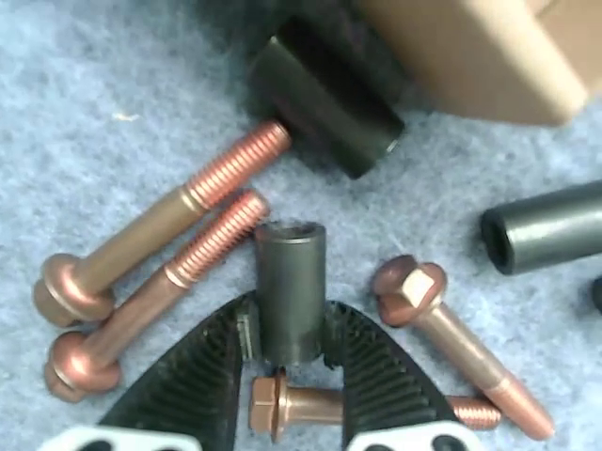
Prompt: How far off is the surface at (94, 382) from the surface at (155, 108)? Tell me briefly.
Response: Somewhere around 7.4 cm.

Prompt: Depth estimate for the surface at (475, 316), please. Tell me briefly.
Response: Looks like 12.3 cm.

Prompt: Say the depth of the surface at (356, 359). Tell me briefly.
Response: Depth: 9.7 cm.

Prompt: Compute the norm of the vector from the surface at (285, 357) to the surface at (212, 396). Tell me briefly.
Response: About 2.6 cm apart.

